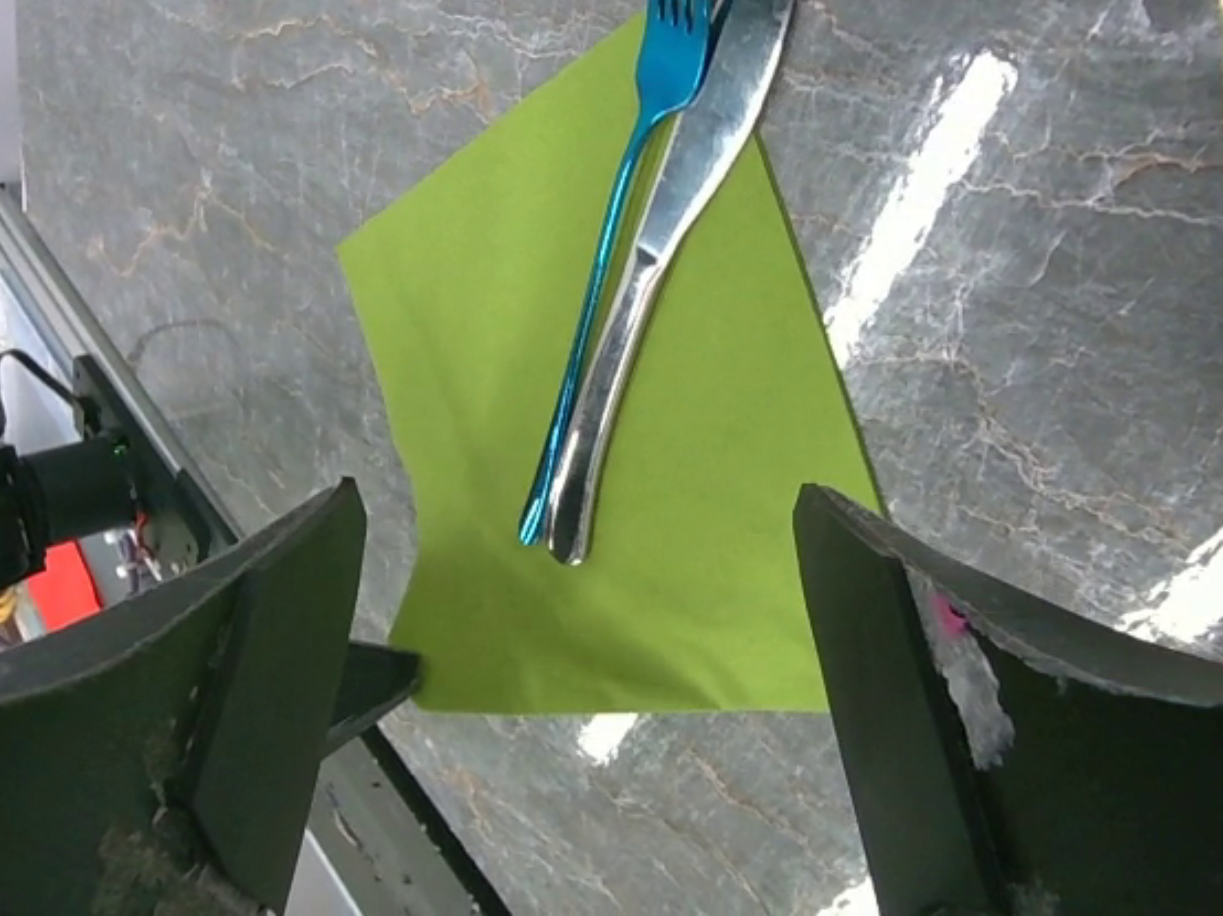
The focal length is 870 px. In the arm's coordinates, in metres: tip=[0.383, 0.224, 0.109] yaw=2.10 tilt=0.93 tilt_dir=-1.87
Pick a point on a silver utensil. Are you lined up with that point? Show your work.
Silver utensil: at (714, 131)
Spot straight below the gripper: (835, 402)
Gap right in the picture ≈ -0.037 m
Gap up in the picture ≈ 0.068 m
Picture right, in the arm's axes = (cos(yaw), sin(yaw)) = (cos(2.10), sin(2.10)) = (-0.505, 0.863)
Picture up, in the arm's axes = (-sin(yaw), cos(yaw)) = (-0.863, -0.505)
Move = gap right × picture right + gap up × picture up = -0.037 × (-0.505, 0.863) + 0.068 × (-0.863, -0.505) = (-0.040, -0.066) m
Target = tip + move = (0.383, 0.224) + (-0.040, -0.066) = (0.343, 0.158) m
Length of the move = √((-0.040)² + (-0.066)²) = 0.077 m
Lined up (within 0.02 m)? 0.077 ≥ 0.02, so no
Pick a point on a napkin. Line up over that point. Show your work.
Napkin: at (678, 616)
Spot straight below the gripper: (835, 402)
Gap right in the picture ≈ -0.050 m
Gap up in the picture ≈ -0.078 m
Picture right, in the arm's axes = (cos(yaw), sin(yaw)) = (cos(2.10), sin(2.10)) = (-0.505, 0.863)
Picture up, in the arm's axes = (-sin(yaw), cos(yaw)) = (-0.863, -0.505)
Move = gap right × picture right + gap up × picture up = -0.050 × (-0.505, 0.863) + (-0.078) × (-0.863, -0.505) = (0.093, -0.004) m
Target = tip + move = (0.383, 0.224) + (0.093, -0.004) = (0.476, 0.220) m
Length of the move = √(0.093² + (-0.004)²) = 0.093 m
Lined up before the move (within 0.02 m)? 0.093 ≥ 0.02, so no
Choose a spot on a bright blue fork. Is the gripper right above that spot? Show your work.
Bright blue fork: at (674, 49)
Spot straight below the gripper: (835, 402)
Gap right in the picture ≈ -0.047 m
Gap up in the picture ≈ 0.089 m
Picture right, in the arm's axes = (cos(yaw), sin(yaw)) = (cos(2.10), sin(2.10)) = (-0.505, 0.863)
Picture up, in the arm's axes = (-sin(yaw), cos(yaw)) = (-0.863, -0.505)
Move = gap right × picture right + gap up × picture up = -0.047 × (-0.505, 0.863) + 0.089 × (-0.863, -0.505) = (-0.053, -0.086) m
Target = tip + move = (0.383, 0.224) + (-0.053, -0.086) = (0.330, 0.138) m
Length of the move = √((-0.053)² + (-0.086)²) = 0.101 m
Lined up (within 0.02 m)? 0.101 ≥ 0.02, so no
